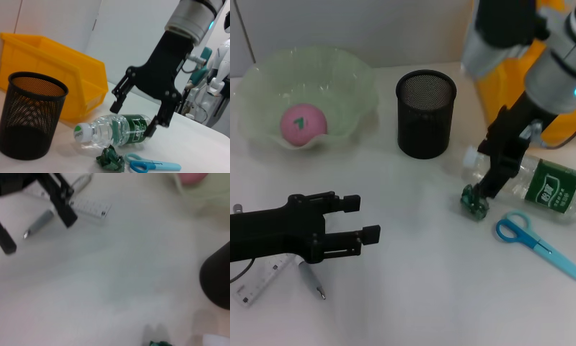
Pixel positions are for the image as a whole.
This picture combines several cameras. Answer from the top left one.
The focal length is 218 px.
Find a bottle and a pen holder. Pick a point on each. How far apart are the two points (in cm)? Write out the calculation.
Bottle: pixel (115, 129), depth ≈ 39.5 cm
Pen holder: pixel (30, 115), depth ≈ 29.5 cm
Difference across the image ≈ 12.1 cm
Depth difference = 39.5 − 29.5 = 10.0 cm
Total distance = √(difference across the image² + depth difference²) = √(12.1² + 10.0²) = 15.7 cm
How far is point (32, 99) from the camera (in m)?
0.28
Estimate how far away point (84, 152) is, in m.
0.38
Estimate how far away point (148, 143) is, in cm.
49.4
